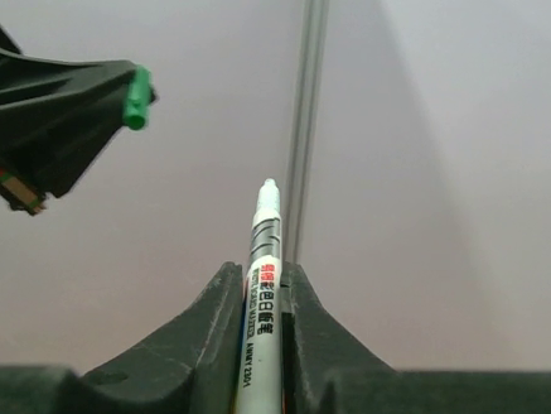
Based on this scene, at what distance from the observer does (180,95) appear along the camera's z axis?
82.8cm

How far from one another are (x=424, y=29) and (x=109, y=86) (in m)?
0.664

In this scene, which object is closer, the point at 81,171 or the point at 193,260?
the point at 81,171

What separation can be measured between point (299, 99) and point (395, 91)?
186 millimetres

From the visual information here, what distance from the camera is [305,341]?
0.091m

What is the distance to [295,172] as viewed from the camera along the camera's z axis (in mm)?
1001

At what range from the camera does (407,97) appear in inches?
33.29

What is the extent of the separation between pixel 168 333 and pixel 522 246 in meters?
0.728

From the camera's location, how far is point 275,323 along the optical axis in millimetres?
117

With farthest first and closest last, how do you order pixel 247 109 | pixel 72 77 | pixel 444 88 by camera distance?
pixel 247 109 > pixel 444 88 > pixel 72 77

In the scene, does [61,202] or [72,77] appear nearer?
[72,77]

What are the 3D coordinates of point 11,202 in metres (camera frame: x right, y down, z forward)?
(-0.143, -0.002, 0.296)

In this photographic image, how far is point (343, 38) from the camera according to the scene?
36.72 inches

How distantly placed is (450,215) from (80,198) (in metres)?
0.532

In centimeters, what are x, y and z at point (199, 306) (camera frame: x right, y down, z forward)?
(-1.5, 2.0, 11.1)

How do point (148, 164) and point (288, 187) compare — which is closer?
point (148, 164)

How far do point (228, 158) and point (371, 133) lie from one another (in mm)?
240

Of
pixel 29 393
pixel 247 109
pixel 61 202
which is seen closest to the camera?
pixel 29 393

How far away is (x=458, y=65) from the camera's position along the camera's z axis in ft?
2.571

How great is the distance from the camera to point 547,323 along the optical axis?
0.712 metres

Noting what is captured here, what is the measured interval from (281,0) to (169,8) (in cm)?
21.7

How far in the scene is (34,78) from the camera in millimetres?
298

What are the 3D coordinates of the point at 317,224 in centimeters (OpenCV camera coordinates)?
(7.7, 3.1, 99.1)
